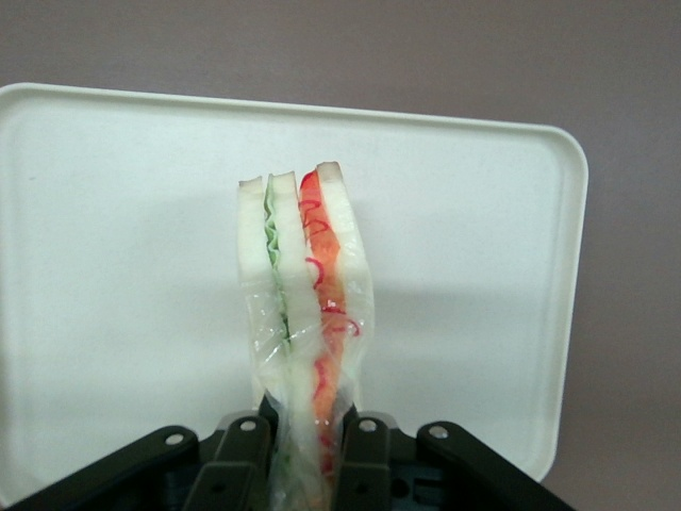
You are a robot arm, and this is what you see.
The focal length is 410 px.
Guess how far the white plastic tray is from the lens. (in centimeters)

26.2

